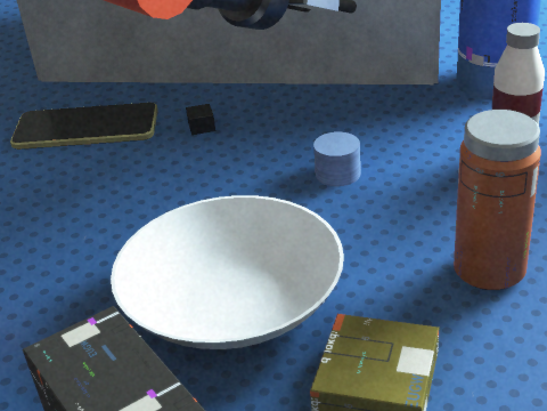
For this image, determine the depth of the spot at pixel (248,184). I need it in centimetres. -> around 86.1 cm
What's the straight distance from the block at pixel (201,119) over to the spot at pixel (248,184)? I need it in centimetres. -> around 11.9 cm
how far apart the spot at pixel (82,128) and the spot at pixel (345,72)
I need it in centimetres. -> around 30.5 cm
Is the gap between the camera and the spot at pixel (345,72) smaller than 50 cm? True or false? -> false
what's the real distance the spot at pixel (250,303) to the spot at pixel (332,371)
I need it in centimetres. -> around 12.5 cm
